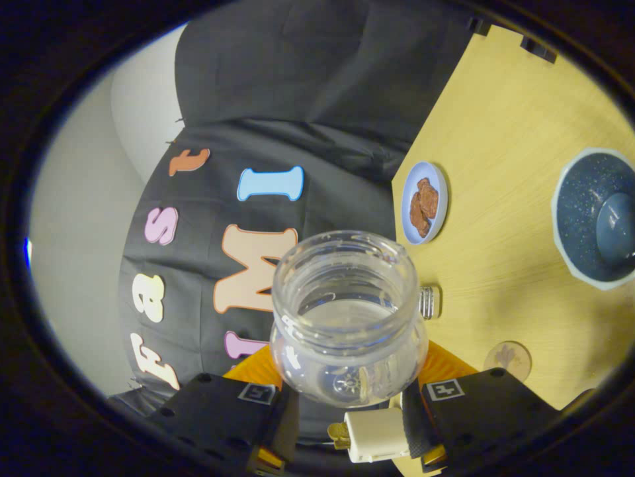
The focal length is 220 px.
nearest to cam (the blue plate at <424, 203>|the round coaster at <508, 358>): round coaster
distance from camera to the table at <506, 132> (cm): 20
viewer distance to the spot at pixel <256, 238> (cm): 84
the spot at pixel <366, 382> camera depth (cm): 8
